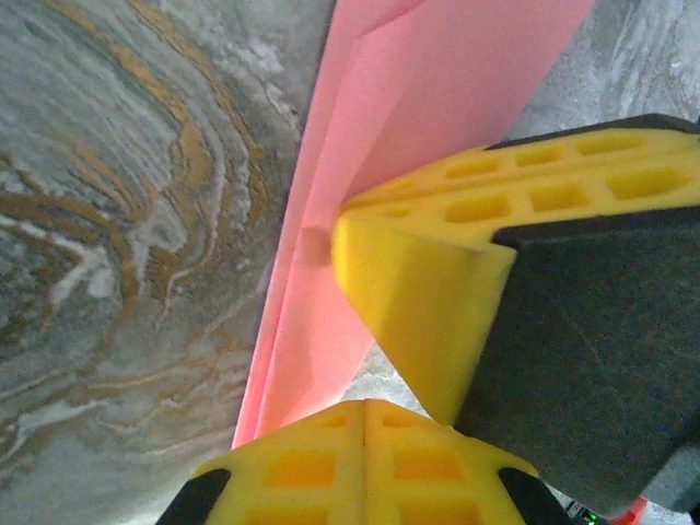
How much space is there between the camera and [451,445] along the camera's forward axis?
0.227 ft

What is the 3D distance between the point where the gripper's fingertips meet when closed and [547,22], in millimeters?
111

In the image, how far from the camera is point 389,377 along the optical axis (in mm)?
121

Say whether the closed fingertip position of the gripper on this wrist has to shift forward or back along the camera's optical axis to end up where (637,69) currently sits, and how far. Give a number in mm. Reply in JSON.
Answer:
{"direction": "forward", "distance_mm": 67}

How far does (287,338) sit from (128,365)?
3.1 centimetres

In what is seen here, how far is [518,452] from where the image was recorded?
69 millimetres

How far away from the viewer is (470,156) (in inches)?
3.56

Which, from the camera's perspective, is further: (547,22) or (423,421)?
(547,22)

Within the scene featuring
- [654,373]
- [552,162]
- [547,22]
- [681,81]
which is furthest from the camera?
[681,81]

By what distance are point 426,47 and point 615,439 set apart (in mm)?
78

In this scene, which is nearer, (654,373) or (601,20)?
(654,373)

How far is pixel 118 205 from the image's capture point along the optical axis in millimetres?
62

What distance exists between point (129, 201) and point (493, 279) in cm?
5.3

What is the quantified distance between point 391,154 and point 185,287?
49mm

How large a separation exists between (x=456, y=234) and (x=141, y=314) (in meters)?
0.051

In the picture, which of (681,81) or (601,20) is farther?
(681,81)

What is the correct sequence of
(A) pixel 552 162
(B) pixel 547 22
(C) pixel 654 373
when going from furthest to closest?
1. (B) pixel 547 22
2. (A) pixel 552 162
3. (C) pixel 654 373

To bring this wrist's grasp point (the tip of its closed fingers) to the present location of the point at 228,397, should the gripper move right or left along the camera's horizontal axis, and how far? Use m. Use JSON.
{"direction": "left", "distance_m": 0.027}

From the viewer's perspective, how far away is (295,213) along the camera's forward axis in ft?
0.268

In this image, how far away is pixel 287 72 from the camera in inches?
2.81

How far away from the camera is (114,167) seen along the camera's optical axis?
6.0 cm

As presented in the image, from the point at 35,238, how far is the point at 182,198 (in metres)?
0.020

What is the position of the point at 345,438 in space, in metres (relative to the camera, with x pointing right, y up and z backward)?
(-0.002, -0.029, -0.072)

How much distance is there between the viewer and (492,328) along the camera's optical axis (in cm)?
6.0

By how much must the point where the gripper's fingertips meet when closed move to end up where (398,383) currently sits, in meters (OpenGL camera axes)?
(0.011, 0.000, -0.032)

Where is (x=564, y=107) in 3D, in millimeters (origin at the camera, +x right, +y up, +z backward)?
(66, 49, -134)

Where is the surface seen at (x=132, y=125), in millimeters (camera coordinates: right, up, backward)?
(-31, 19, -59)
